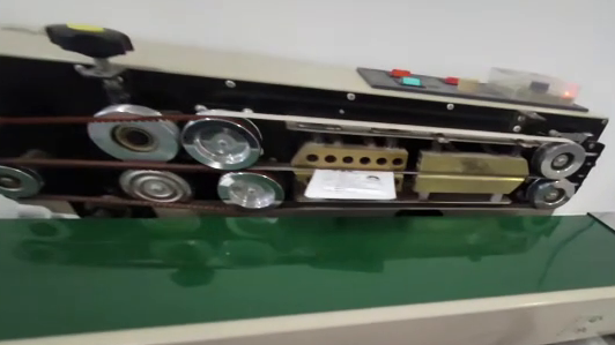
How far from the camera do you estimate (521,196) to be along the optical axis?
0.372 m

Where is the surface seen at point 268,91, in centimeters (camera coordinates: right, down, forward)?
(-2.7, -8.8, 39.2)

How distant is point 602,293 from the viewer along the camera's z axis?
0.203 meters

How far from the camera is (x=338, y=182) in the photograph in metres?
0.302

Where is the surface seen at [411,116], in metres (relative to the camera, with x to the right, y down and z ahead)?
(0.093, -0.069, 0.357)

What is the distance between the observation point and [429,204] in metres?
0.363

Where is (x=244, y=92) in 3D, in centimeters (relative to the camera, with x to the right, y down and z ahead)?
(-4.6, -8.5, 39.5)

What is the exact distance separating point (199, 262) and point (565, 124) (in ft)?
1.346

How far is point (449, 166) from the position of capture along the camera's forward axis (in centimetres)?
32.8

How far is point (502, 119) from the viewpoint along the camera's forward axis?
1.158 feet

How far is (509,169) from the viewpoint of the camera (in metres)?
0.330

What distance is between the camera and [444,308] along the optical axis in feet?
0.723

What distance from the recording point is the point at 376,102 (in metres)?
0.358
